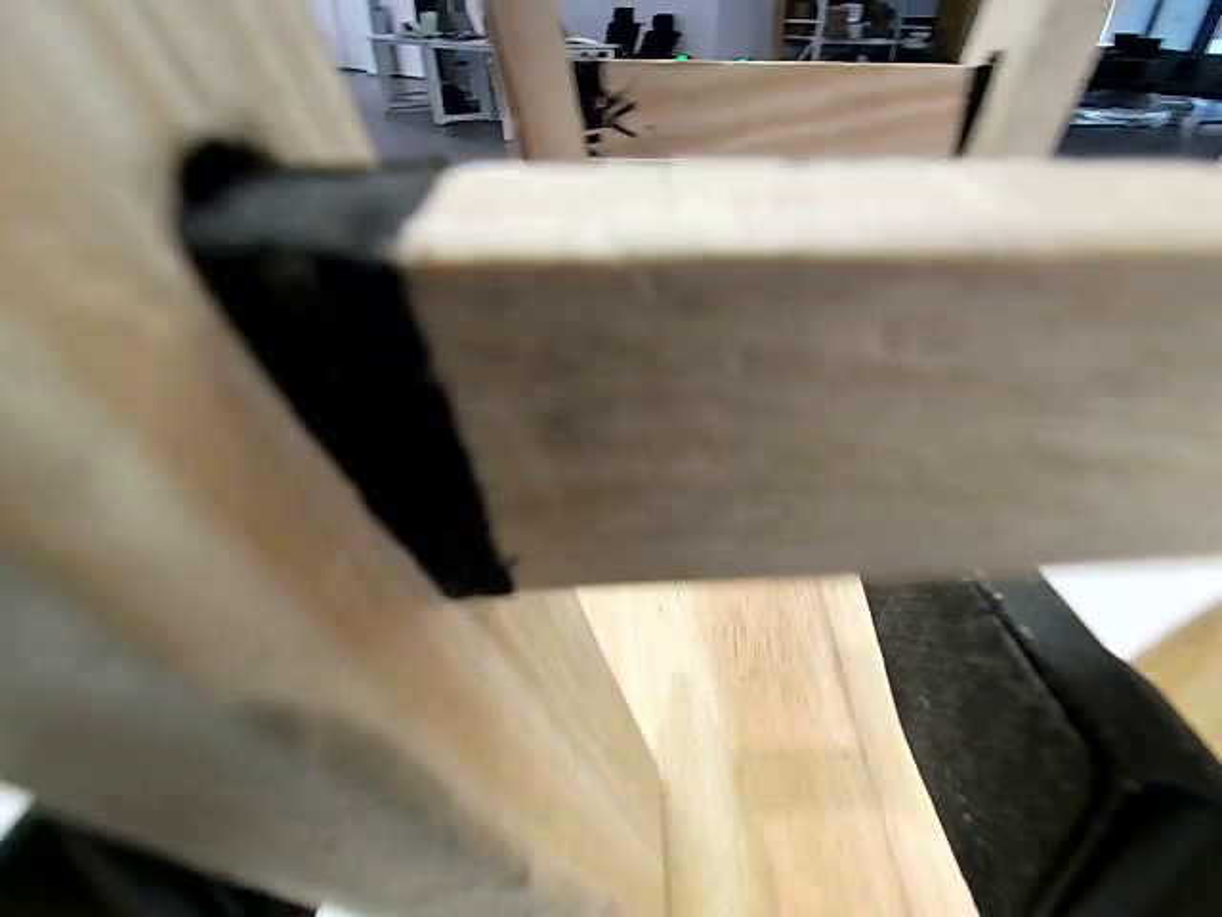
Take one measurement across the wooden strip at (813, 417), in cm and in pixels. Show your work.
Real size: about 3.6 cm
Opposite edges: (809, 165), (816, 572)
Size in the image = sqrt((816 - 809)^2 + (572 - 165)^2) = 407 px
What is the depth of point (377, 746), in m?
0.05
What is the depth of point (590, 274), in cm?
3.8
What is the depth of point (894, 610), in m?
0.08
